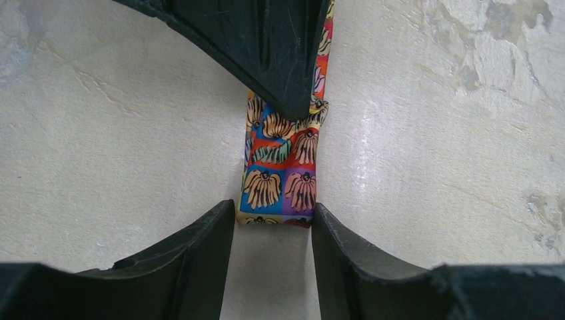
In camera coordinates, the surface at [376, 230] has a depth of 16 centimeters.
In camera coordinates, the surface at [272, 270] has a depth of 16 centimeters.
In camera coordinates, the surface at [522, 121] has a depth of 18 centimeters.
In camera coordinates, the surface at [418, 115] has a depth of 17 centimeters.
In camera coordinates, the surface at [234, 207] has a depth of 14 centimeters.
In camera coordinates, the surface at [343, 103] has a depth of 17 centimeters.
